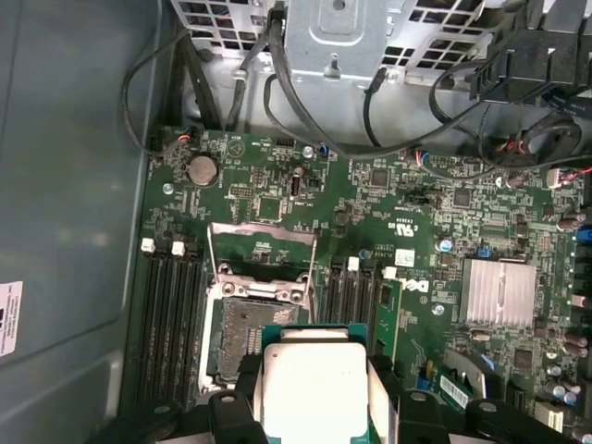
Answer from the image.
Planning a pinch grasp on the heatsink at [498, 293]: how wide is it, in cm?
Best guess: 4.6 cm.
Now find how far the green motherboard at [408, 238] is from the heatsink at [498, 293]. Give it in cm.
Somewhere around 6.8 cm.
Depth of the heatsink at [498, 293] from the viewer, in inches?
I'd say 9.5 in.
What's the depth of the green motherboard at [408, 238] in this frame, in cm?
Approximately 25.4 cm.
